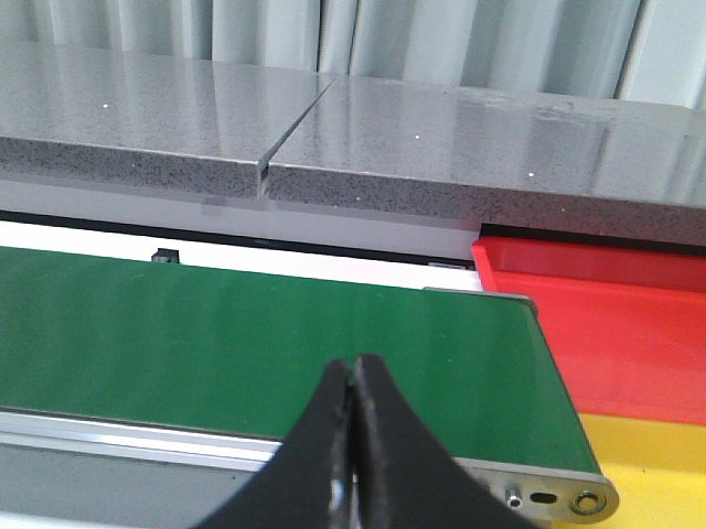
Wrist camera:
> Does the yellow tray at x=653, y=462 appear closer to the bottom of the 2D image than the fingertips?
yes
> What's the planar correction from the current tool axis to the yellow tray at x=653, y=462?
17.9 centimeters to the right and 16.0 centimeters down
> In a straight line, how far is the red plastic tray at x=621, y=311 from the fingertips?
roughly 44.7 centimeters
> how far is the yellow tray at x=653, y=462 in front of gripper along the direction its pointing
roughly 15.9 centimeters
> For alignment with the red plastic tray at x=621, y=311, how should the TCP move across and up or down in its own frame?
24.5 centimeters to the right and 15.2 centimeters down
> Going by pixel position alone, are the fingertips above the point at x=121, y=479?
yes
